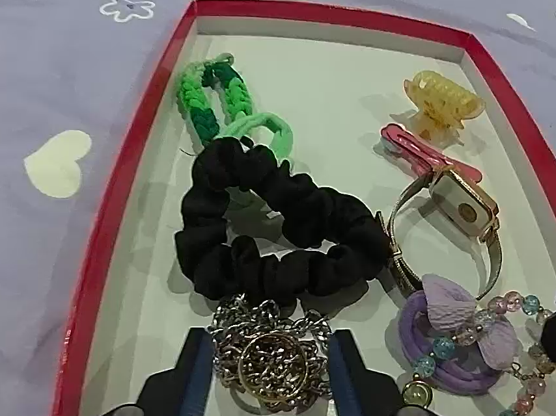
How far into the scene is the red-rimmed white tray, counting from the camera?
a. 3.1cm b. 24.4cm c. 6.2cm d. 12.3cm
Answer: b. 24.4cm
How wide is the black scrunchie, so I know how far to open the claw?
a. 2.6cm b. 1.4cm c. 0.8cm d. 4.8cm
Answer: d. 4.8cm
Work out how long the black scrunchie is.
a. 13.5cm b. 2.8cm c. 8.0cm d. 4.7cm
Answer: c. 8.0cm
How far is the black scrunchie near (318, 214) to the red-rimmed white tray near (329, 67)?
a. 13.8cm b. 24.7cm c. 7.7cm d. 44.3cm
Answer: a. 13.8cm
